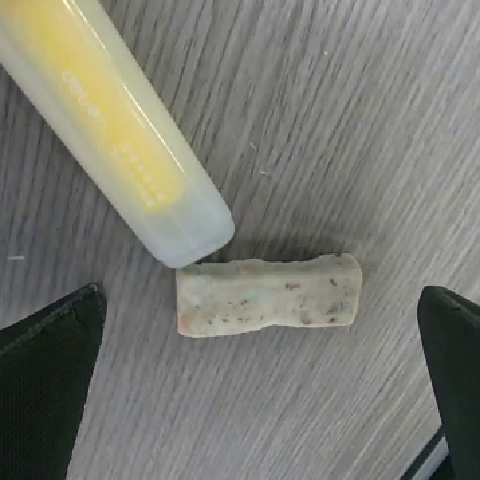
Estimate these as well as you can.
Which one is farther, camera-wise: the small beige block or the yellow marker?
the small beige block

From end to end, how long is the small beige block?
~0.054 m

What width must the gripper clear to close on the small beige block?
~0.019 m

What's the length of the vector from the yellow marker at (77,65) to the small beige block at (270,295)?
~0.079 m

